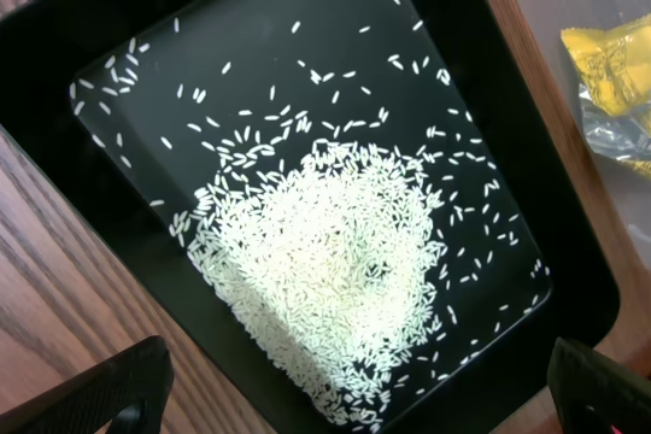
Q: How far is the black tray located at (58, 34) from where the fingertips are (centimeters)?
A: 16.2
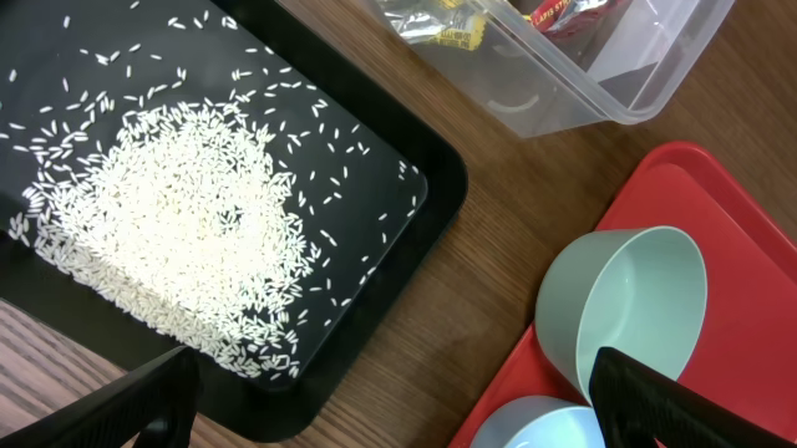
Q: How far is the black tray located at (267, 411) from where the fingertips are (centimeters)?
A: 16.4
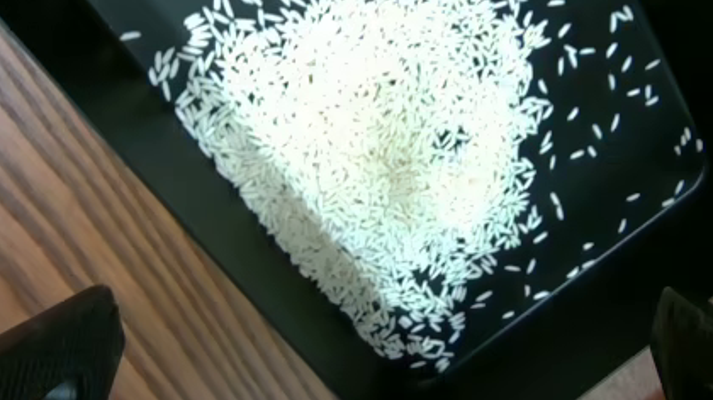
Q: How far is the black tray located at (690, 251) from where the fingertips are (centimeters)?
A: 17.9
